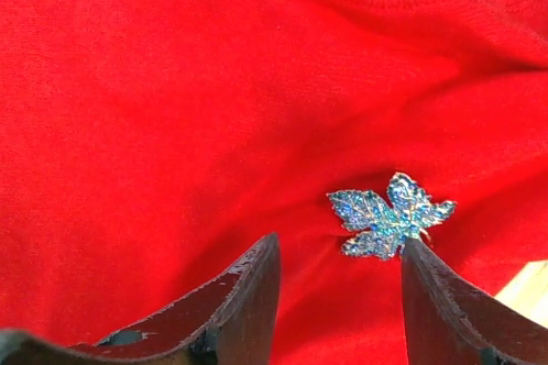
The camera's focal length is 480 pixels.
[request] Please report the distance between the lens and the blue brooch @ column 396, row 223. Answer in mm. A rough figure will do. Write numbers in words.
[reply] one hundred seventy-one millimetres
[request] Sideways distance, fingertips to the blue brooch @ column 396, row 223 in mm? A rough figure will do. Write numbers in words.
[reply] twenty millimetres to the right
[request] If the gripper moves 30 millimetres in the direction it points, is it still short of the garment @ column 153, row 78, or not?
[reply] yes
[request] how far sideways is the garment @ column 153, row 78 from the tool tip
Answer in mm. A rough figure will do. Write numbers in words.
[reply] sixty-three millimetres to the left
